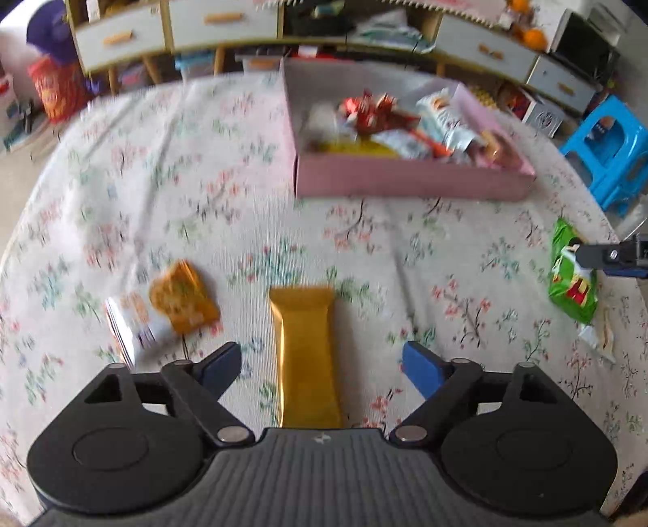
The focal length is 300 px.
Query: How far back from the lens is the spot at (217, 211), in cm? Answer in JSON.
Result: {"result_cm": 22.5}
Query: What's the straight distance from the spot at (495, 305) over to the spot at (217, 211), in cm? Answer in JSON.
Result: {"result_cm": 23.3}
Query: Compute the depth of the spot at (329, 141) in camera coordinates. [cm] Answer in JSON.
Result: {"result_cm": 22.6}
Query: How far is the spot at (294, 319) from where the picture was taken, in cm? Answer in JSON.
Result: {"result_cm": 18.1}
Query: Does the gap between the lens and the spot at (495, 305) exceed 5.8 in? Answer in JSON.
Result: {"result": true}
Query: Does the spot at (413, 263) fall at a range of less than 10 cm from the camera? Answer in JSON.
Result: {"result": false}
